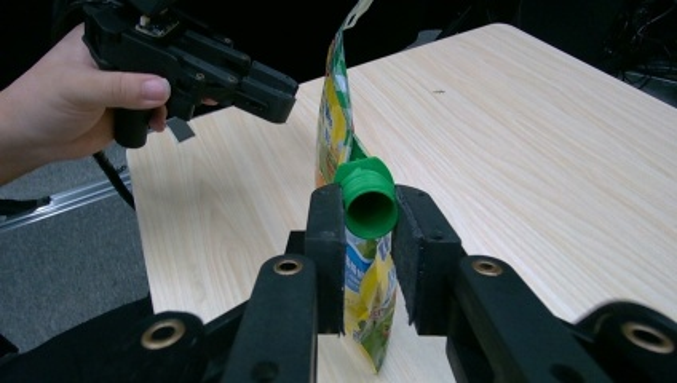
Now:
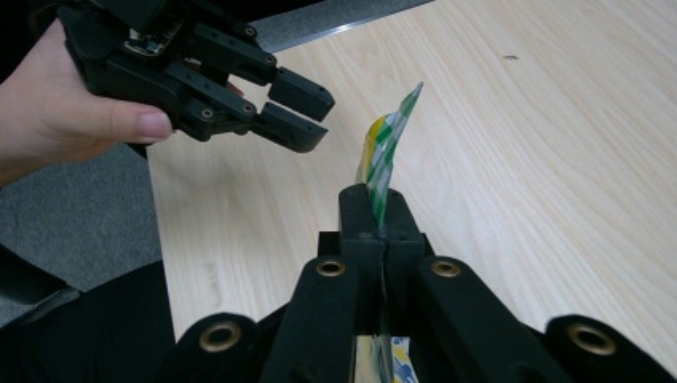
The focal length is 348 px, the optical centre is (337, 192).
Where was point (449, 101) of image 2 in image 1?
[396, 123]
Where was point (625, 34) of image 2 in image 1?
[519, 73]
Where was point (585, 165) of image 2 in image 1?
[511, 156]
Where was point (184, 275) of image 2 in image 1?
[167, 278]
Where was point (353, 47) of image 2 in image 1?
[313, 93]
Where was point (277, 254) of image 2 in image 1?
[258, 249]
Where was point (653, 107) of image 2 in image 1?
[551, 115]
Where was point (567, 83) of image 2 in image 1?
[485, 105]
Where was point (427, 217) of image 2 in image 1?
hidden
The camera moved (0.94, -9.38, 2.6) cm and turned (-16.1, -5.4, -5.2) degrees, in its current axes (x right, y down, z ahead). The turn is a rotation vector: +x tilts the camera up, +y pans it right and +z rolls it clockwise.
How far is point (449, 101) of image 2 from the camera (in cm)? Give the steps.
Same point in image 1: (396, 123)
Lens distortion: small
Without the rotation = (396, 123) rotated by (16.1, 5.4, 5.2) degrees = (450, 18)
Parallax in y = 18 − 101 = -83 px
Pixels from centre = 18 − 192 = -174 px
Depth = (focal length × move down − pixels from centre × move ahead) / parallax = (348 × (-9.38) − (-174) × 2.6) / (-83) = (-3264.24 − (-452.4)) / (-83) = -2811.84 / (-83) = 33.9 cm
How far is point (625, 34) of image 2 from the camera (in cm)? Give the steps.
Same point in image 1: (519, 73)
Lens distortion: small
Without the rotation = (519, 73) rotated by (16.1, 5.4, 5.2) degrees = (613, -40)
Parallax in y = -40 − 34 = -74 px
Pixels from centre = -40 − 192 = -232 px
Depth = (focal length × move down − pixels from centre × move ahead) / parallax = (348 × (-9.38) − (-232) × 2.6) / (-74) = (-3264.24 − (-603.2)) / (-74) = -2661.04 / (-74) = 36.0 cm
